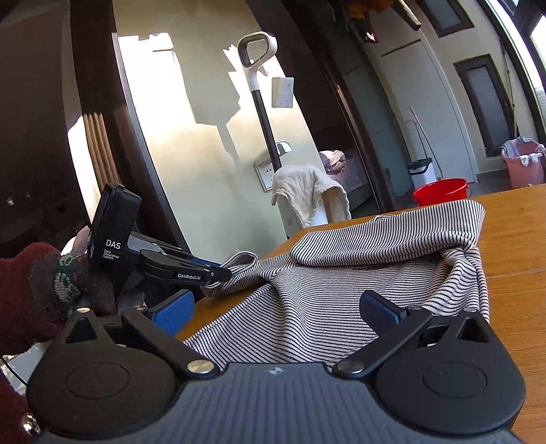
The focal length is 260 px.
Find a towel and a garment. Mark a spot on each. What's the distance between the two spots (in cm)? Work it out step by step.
Towel: pixel (302, 185), depth ≈ 67.5 cm
Garment: pixel (419, 256), depth ≈ 26.3 cm
Difference across the image ≈ 18.1 cm
Depth difference = 67.5 - 26.3 = 41.2 cm
Total distance = sqrt(difference across the image^2 + depth difference^2) = sqrt(18.1^2 + 41.2^2) = 45.0 cm
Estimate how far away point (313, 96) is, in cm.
178.5
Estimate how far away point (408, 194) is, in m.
2.187
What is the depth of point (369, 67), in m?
2.141
